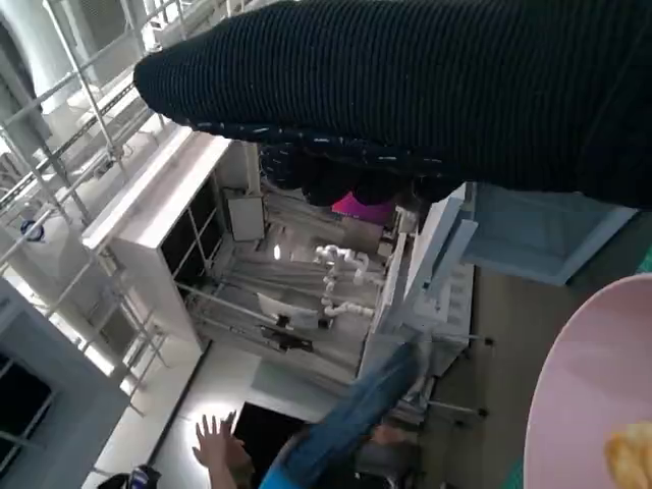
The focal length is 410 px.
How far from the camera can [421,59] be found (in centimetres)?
7.2

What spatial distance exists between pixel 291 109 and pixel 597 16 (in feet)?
0.168

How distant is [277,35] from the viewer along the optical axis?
3.11 inches

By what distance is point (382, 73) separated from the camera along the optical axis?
7.4 centimetres

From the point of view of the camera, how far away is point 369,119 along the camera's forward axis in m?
0.077

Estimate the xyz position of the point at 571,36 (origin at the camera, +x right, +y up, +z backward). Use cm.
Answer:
(3.8, 3.2, -6.2)

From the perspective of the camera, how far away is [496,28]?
6.8cm

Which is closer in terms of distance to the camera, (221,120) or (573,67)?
(573,67)

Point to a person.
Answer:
(337, 427)

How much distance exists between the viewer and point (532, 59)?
66 mm

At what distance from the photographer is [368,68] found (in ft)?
0.244

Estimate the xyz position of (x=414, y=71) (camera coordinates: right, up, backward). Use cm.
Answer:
(1.6, 3.0, -7.2)

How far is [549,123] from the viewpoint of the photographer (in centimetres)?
6.7
